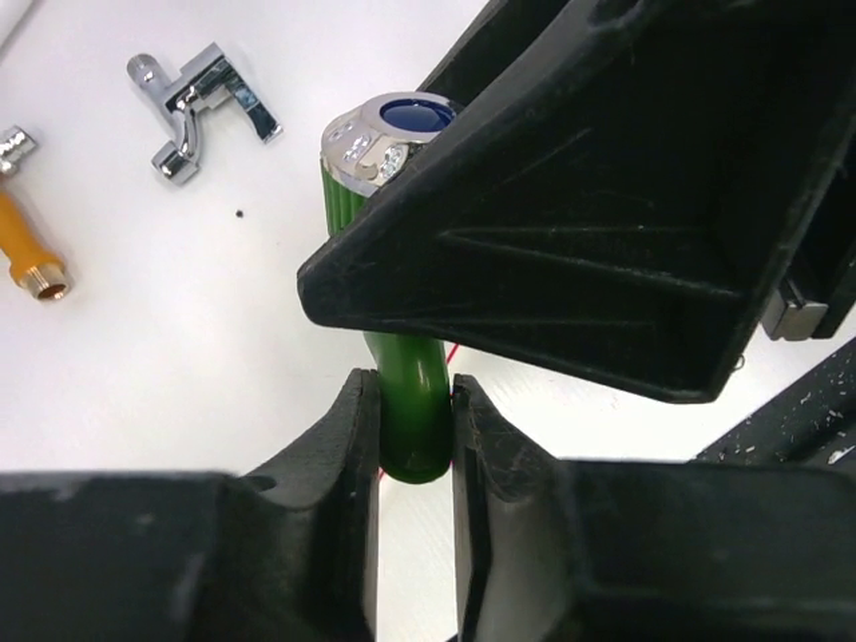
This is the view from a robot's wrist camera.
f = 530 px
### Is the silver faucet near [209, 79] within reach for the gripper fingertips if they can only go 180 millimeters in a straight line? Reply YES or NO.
NO

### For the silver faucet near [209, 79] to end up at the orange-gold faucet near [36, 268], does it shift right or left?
left

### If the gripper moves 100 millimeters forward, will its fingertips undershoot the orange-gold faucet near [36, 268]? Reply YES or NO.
YES

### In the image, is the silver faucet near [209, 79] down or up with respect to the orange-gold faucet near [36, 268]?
up

